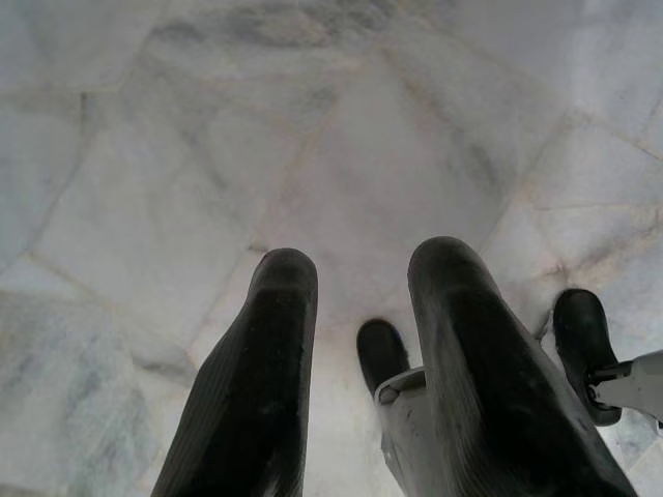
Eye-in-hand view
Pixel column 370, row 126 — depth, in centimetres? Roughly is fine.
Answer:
approx. 65 centimetres
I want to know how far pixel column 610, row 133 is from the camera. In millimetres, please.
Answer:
approx. 630 millimetres
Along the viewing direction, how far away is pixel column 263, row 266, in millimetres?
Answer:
approx. 94 millimetres
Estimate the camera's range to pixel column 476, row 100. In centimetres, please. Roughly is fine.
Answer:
approx. 64 centimetres
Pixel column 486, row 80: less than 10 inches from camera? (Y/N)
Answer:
N
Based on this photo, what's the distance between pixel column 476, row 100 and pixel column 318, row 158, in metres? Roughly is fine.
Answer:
approx. 0.26 metres
